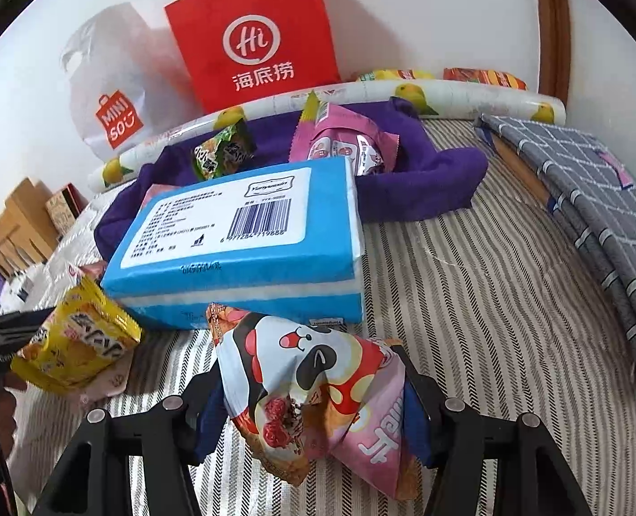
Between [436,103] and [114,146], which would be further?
[114,146]

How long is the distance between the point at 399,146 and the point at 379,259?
0.142 metres

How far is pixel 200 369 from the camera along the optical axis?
0.141 meters

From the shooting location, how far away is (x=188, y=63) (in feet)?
1.042

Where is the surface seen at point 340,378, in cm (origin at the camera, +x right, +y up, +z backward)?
(0.7, -3.8, -8.2)

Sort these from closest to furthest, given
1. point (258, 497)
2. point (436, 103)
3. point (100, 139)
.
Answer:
point (258, 497) < point (436, 103) < point (100, 139)

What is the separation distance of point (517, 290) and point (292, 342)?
0.147m

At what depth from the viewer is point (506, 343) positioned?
120mm

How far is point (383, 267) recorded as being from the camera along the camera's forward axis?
0.569ft

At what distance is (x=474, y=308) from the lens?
0.462 ft

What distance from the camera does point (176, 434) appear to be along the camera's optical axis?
0.195 ft

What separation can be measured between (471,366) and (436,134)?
0.968 ft

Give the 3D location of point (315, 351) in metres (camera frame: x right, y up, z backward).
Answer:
(-0.001, -0.029, -0.083)

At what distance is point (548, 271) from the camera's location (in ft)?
0.477

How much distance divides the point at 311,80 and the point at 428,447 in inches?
17.06

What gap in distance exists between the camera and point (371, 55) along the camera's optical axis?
0.406 m

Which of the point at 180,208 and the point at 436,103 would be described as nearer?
the point at 180,208

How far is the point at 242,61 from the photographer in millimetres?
326

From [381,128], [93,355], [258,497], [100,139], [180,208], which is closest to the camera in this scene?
[258,497]

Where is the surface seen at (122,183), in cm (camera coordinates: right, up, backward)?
(-35.8, 14.5, -40.7)

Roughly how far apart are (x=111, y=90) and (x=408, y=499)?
0.574m

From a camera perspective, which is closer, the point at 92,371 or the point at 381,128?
the point at 92,371

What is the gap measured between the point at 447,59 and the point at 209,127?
17.76 inches
